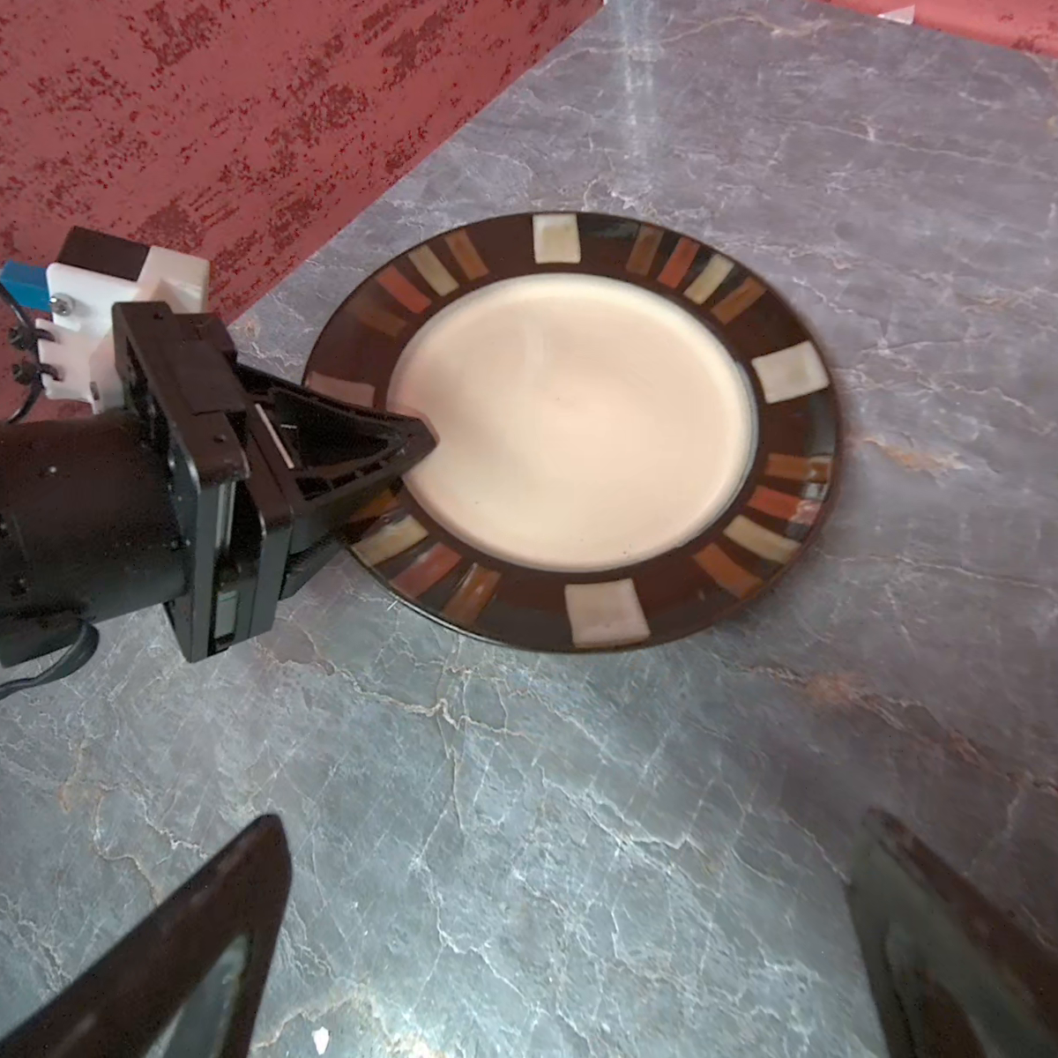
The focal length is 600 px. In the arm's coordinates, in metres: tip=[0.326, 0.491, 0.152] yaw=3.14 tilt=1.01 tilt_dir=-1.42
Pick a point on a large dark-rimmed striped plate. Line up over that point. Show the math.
Large dark-rimmed striped plate: pixel (637, 604)
Where the gripper would land: (646, 866)
Error right in the picture ≈ 0.007 m
Error up in the picture ≈ 0.079 m
Picture right, in the arm's axes = (cos(yaw), sin(yaw)) = (cos(3.14), sin(3.14)) = (-1.000, 0.002)
Picture up, in the arm's axes = (-sin(yaw), cos(yaw)) = (-0.002, -1.000)
Move = error right · picture right + error up · picture up = 0.007 · (-1.000, 0.002) + 0.079 · (-0.002, -1.000) = (-0.007, -0.079) m
Goal = tip + move = (0.326, 0.491) + (-0.007, -0.079) = (0.319, 0.412) m
Distance to move = √((-0.007)² + (-0.079)²) = 0.079 m
Lined up before the move (within 0.02 m)? 0.079 ≥ 0.02, so no
